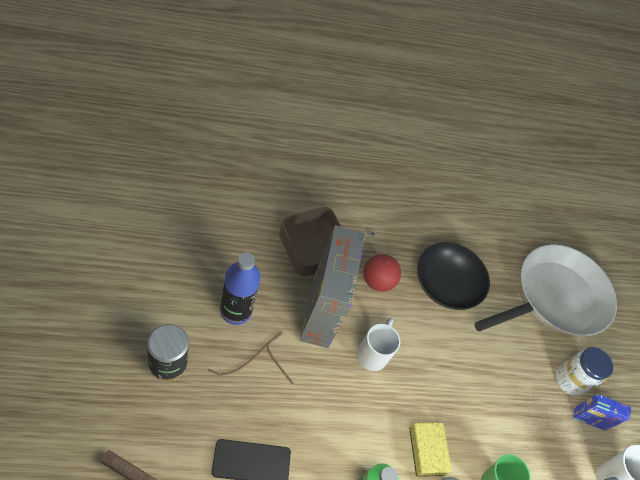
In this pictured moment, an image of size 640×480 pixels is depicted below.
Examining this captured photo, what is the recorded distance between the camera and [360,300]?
1409 millimetres

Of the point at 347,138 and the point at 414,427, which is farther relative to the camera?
the point at 347,138

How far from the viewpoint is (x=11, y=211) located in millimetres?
1351

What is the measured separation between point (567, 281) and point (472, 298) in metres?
0.28

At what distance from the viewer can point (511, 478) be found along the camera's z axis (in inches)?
48.45

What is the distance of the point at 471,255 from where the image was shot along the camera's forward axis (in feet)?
4.87

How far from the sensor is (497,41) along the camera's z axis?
200.0 cm

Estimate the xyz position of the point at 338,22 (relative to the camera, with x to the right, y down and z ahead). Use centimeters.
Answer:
(5.5, -64.8, 189.3)

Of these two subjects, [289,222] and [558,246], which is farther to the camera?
[558,246]

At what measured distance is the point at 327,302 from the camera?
116.8cm

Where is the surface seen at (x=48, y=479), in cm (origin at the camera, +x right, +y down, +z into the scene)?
(-46.9, 41.4, 109.8)

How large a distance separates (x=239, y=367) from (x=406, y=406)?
1.148 feet

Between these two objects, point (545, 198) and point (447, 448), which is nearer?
point (447, 448)

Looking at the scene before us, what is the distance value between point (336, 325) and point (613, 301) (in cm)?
71.0

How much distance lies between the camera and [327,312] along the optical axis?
120.1 cm

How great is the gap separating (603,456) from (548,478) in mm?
144

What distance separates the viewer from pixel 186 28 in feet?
5.74
